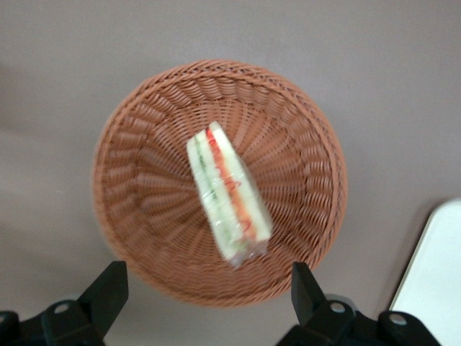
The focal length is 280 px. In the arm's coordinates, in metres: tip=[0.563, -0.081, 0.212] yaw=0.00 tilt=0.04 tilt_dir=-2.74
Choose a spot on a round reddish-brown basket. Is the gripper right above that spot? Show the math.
Round reddish-brown basket: at (151, 215)
Where the gripper would land: (222, 211)
Error right in the image ≈ -0.102 m
Error up in the image ≈ -0.037 m
Image right, in the arm's axes = (cos(yaw), sin(yaw)) = (cos(0.00), sin(0.00)) = (1.000, 0.000)
Image up, in the arm's axes = (-sin(yaw), cos(yaw)) = (0.000, 1.000)
Move = error right * image right + error up * image up = -0.102 * (1.000, 0.000) + (-0.037) * (0.000, 1.000) = (-0.102, -0.037) m
Goal = tip + move = (0.563, -0.081) + (-0.102, -0.037) = (0.461, -0.118) m
Length of the move = sqrt((-0.102)^2 + (-0.037)^2) = 0.109 m
Lined up (within 0.02 m)? 0.109 >= 0.02, so no
